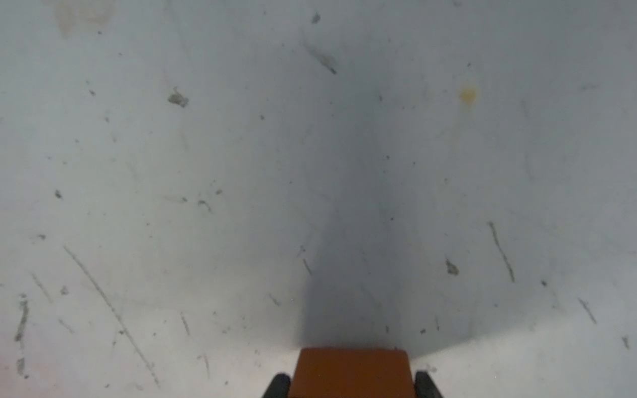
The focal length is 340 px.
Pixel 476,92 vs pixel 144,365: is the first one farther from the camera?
No

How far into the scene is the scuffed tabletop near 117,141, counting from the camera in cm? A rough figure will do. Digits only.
10

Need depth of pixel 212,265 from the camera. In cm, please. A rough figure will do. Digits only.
11

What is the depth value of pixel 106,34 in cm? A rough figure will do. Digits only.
10

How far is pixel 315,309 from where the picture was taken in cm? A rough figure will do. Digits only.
11

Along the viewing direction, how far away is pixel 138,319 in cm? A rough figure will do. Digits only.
11

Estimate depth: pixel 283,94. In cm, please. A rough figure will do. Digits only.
10

